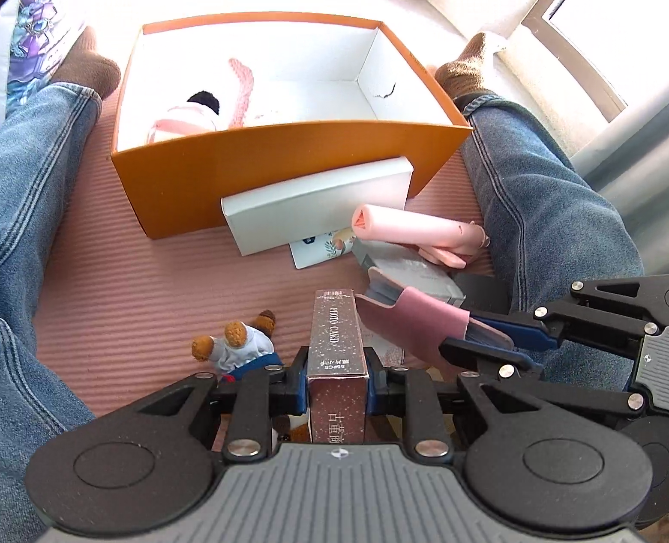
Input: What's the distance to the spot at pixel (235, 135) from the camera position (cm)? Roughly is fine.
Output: 19
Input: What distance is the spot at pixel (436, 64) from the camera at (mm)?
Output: 534
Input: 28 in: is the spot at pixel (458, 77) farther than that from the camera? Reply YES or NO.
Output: NO
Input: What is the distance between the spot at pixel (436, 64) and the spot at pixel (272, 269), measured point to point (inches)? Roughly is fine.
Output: 22
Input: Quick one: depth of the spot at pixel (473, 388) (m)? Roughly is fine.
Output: 0.08
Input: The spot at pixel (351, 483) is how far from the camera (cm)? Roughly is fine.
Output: 5
